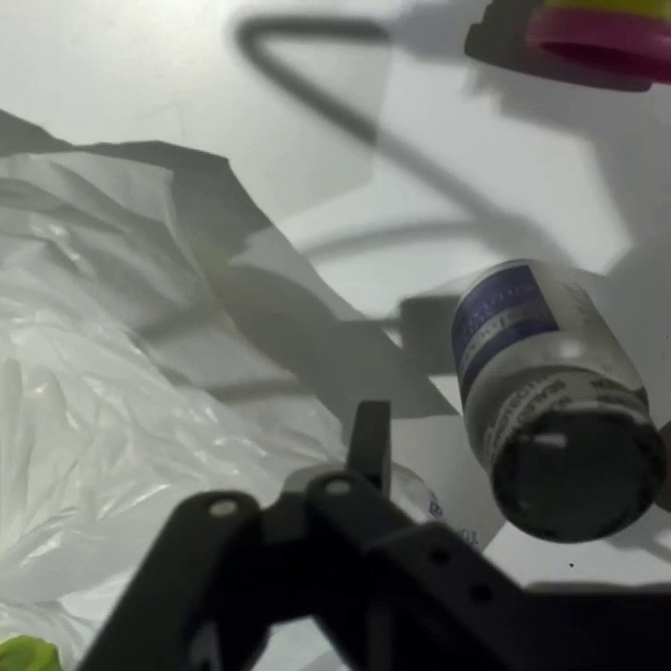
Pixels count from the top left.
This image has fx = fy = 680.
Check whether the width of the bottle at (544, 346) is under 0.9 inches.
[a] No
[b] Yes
[a]
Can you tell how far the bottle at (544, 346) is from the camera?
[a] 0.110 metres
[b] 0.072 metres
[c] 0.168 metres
[c]
